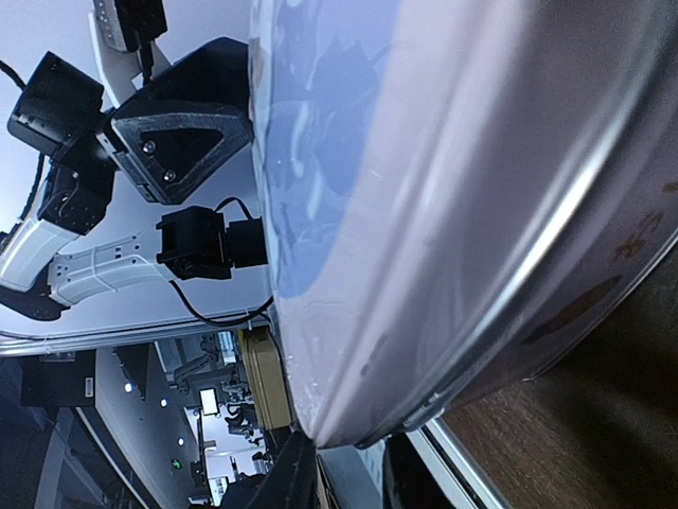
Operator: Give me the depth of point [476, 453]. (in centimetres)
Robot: 12.7 centimetres
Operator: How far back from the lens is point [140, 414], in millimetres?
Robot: 3012 millimetres
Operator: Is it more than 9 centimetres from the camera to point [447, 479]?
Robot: Yes
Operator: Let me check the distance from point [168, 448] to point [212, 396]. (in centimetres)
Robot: 95.0 centimetres
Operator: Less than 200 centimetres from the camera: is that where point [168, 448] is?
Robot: No
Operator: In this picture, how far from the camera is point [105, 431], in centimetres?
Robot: 278.3 centimetres
